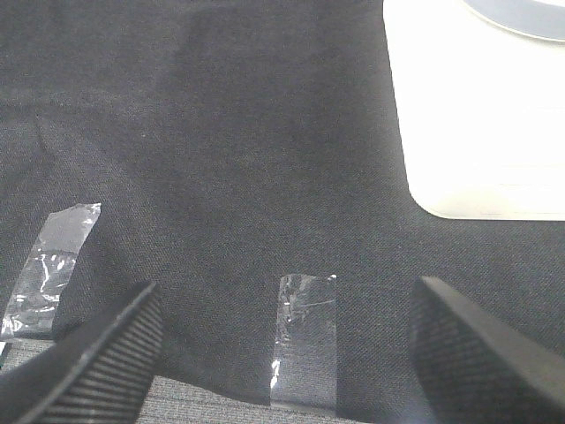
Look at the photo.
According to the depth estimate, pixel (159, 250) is 14 inches from the camera.
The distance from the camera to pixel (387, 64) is 19 inches.
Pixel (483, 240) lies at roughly 14 inches from the camera.
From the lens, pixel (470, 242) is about 14 inches away.
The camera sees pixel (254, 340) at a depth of 13 inches.
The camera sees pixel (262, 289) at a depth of 14 inches.
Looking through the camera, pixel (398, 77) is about 17 inches away.
